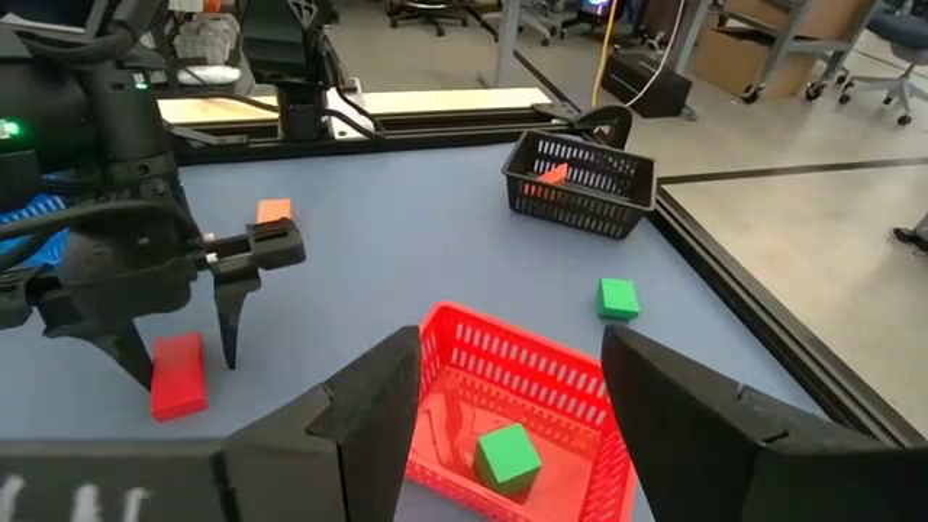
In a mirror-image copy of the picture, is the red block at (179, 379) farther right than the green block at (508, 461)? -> Yes.
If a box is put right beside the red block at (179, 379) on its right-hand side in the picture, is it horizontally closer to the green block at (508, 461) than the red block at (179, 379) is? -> Yes.
